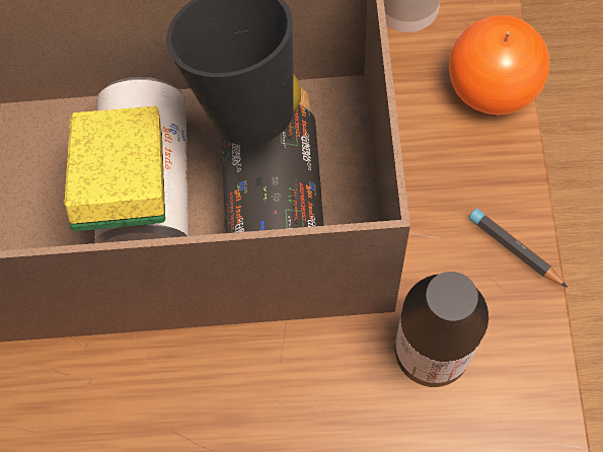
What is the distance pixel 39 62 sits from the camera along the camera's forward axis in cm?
70.3

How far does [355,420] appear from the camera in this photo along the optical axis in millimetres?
656

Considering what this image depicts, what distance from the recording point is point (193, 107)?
2.450 ft

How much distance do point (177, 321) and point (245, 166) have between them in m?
0.120

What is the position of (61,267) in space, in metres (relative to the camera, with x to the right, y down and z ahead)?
(-0.139, 0.024, 0.548)

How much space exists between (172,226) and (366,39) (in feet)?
0.652

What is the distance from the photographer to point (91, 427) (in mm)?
662

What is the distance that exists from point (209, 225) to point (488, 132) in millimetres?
227

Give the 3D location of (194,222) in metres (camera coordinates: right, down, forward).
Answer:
(-0.081, -0.003, 0.711)

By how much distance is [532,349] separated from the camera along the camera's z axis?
66.8cm

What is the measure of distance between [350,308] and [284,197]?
3.70 inches

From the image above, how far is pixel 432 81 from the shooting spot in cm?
75.0

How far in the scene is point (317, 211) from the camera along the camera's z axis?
0.656 meters

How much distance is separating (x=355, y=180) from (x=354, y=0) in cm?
13.7

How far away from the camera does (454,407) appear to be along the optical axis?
0.656 meters

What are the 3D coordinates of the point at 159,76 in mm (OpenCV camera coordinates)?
(-110, -116, 733)

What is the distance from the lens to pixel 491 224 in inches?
27.30
